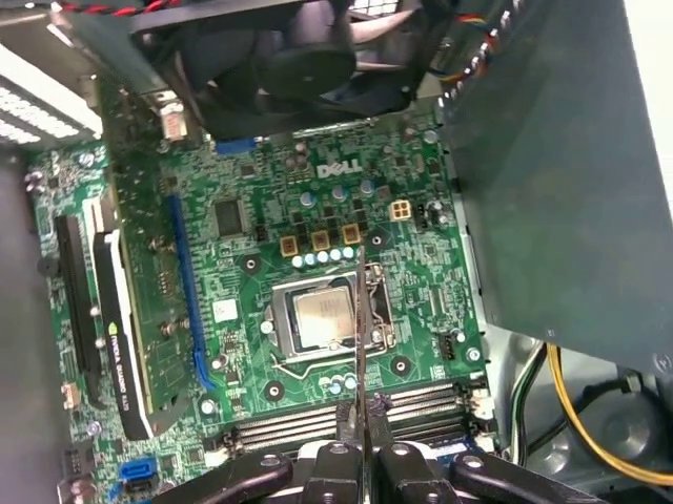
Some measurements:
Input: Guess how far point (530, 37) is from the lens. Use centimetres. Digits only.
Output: 15.5
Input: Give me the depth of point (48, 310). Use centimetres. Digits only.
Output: 23.9
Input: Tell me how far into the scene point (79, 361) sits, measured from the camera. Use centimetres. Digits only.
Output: 22.8
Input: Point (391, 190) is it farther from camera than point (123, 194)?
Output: Yes
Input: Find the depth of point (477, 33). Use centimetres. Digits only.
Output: 18.1
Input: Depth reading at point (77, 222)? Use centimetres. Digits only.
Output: 24.0
